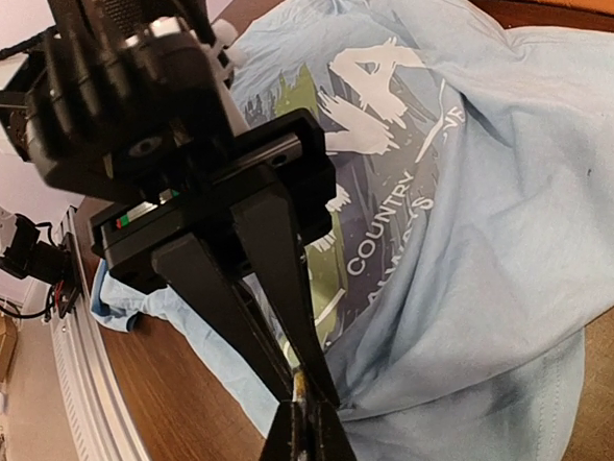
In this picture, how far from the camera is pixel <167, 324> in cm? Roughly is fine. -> 30 cm
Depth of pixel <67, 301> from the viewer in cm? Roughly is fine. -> 44 cm
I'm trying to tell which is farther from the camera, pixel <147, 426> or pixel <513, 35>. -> Pixel <147, 426>
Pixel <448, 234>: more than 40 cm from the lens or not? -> No
